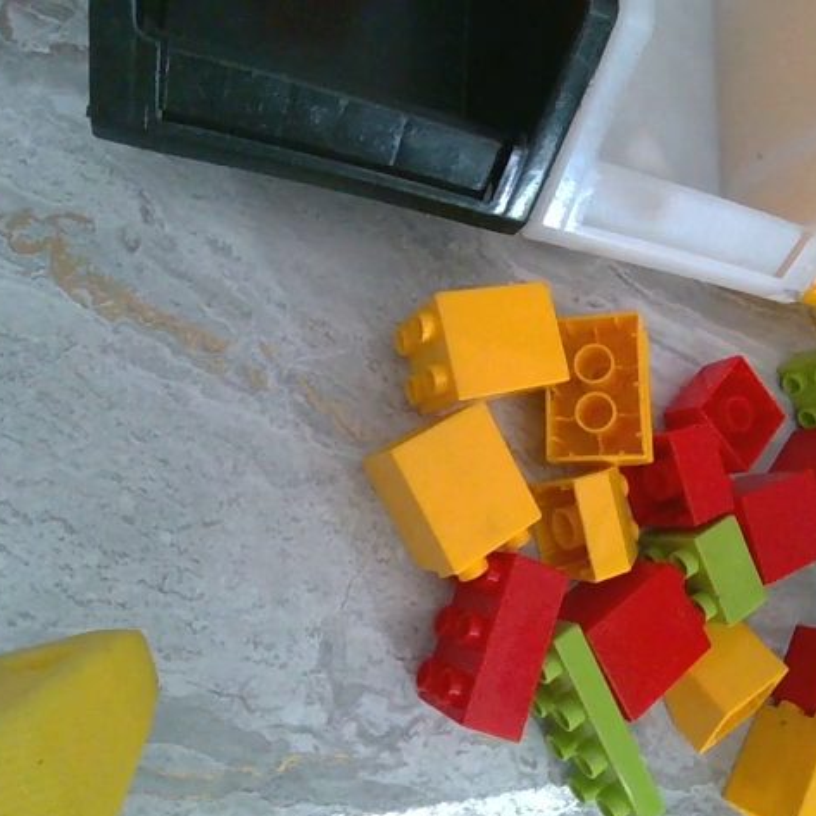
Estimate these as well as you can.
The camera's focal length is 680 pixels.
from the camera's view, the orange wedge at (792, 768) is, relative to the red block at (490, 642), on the right.
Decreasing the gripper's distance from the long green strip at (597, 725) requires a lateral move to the right.
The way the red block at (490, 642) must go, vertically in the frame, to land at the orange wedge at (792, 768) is down.
